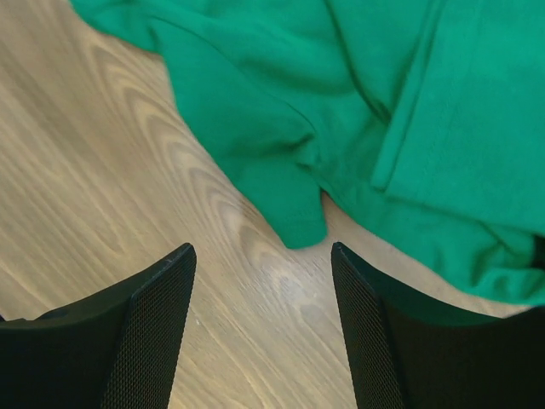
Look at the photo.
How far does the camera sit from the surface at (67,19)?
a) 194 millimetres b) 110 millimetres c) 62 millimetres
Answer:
a
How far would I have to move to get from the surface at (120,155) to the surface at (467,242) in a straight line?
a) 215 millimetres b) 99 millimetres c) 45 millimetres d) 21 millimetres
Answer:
a
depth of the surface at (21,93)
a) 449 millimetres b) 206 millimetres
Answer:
b
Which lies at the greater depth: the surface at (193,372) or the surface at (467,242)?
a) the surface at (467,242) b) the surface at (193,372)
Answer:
b
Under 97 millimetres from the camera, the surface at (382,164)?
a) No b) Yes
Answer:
a
